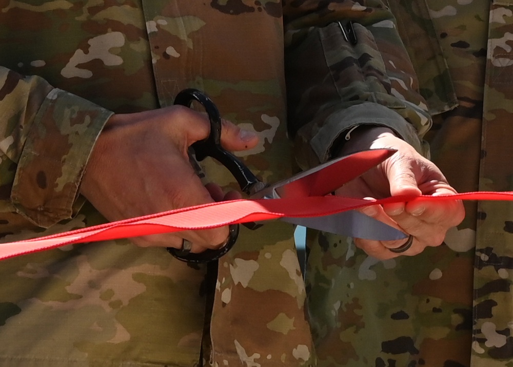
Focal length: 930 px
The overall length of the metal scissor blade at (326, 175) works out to 12.0 cm.
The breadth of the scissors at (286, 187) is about 8.5 cm.
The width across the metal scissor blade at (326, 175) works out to 2.4 cm.
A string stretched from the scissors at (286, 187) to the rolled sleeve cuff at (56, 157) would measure 18.6 cm.
